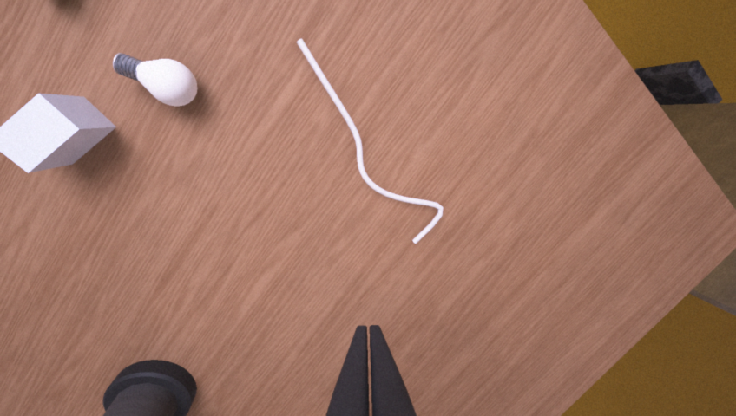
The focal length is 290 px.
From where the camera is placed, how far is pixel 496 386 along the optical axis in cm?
44.0

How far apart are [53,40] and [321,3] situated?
218mm

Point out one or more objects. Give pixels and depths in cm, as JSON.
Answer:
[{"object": "bulb", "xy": [160, 78], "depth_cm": 22.0}, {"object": "block", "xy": [52, 132], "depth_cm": 21.4}]

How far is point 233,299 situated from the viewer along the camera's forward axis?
32.5cm

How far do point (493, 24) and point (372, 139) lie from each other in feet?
0.529

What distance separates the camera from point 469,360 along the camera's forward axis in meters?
0.414

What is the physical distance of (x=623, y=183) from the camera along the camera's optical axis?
0.362 metres

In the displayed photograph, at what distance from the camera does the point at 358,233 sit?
0.325 metres

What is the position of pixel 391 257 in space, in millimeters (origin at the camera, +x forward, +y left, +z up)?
(341, -27, -60)

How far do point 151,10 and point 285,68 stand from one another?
0.111 m

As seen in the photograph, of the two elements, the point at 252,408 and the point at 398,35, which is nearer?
the point at 398,35

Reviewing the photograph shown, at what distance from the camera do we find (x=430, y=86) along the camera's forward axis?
0.945 ft

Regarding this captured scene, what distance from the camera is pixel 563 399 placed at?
1.564 feet

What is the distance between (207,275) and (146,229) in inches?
2.92

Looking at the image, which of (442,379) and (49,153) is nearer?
(49,153)

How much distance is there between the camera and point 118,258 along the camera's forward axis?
291 millimetres

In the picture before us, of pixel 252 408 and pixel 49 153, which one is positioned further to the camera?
pixel 252 408

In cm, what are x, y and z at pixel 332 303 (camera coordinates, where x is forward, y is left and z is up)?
(34.8, 4.3, -11.7)
